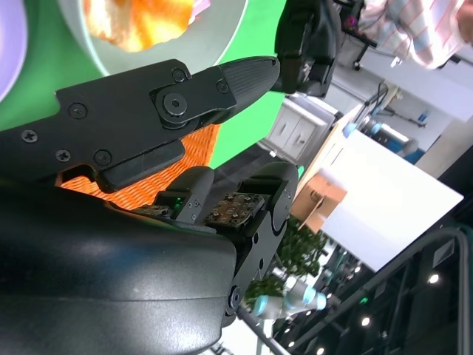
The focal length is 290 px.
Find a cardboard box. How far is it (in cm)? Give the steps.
Position in the image: (319, 197)
Endpoints: (301, 221), (332, 182)
Size in pixels = √((332 - 301)² + (221 - 182)²) = 50 px
True size ≈ 43.0 cm
Distance = focal length · true size / size in pixels = 290 · 43.0 / 50 = 249.4 cm
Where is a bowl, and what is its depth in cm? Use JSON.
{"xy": [205, 41], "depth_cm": 34.1}
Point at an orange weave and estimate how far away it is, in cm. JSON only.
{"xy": [199, 143], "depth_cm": 49.0}
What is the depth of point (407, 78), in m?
2.988
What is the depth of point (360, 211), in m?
2.483
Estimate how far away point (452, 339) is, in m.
2.965
